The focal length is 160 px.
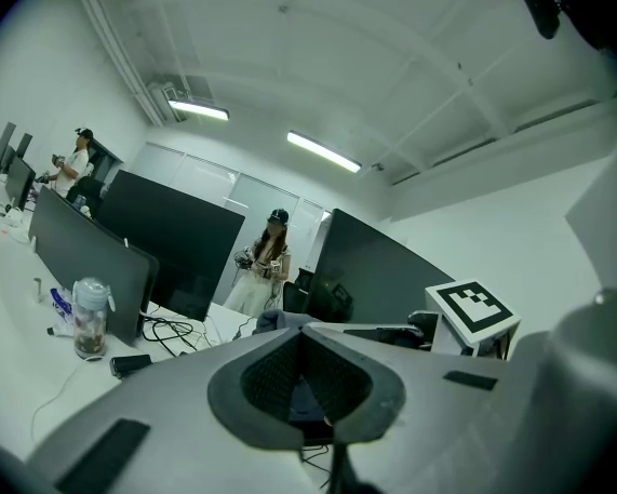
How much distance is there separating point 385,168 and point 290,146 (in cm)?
204.8

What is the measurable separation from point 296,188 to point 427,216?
2.19 m

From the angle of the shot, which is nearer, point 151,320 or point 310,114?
point 151,320

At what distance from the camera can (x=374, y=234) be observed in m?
0.25

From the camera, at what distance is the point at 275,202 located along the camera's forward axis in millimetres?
2750

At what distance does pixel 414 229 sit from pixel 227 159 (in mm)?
3381

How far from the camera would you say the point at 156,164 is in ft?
7.18

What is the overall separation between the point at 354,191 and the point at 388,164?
94.8 centimetres

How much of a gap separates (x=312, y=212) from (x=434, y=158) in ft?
8.09

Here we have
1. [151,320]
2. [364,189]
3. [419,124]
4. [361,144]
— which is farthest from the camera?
[364,189]

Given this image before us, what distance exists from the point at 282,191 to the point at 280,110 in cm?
155.5

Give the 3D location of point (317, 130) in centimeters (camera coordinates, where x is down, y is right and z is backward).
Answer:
(-220.8, 18.9, -270.5)

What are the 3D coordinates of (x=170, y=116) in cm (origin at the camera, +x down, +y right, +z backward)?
(-275.8, -282.3, -215.2)

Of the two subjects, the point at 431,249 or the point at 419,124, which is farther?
the point at 431,249

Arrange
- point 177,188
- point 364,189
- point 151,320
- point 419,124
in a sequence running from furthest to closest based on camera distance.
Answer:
point 364,189 → point 177,188 → point 419,124 → point 151,320

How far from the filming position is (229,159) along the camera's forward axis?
2.58 metres

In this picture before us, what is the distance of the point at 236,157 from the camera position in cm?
261.2

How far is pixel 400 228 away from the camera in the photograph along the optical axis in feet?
8.49

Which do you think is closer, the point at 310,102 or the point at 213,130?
the point at 310,102

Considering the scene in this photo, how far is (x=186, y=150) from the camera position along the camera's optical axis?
236.0 cm

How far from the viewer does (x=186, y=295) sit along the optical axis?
16.20 inches

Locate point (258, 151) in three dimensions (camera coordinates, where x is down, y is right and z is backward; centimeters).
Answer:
(-179.9, -91.4, -272.6)

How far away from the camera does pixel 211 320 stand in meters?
0.63
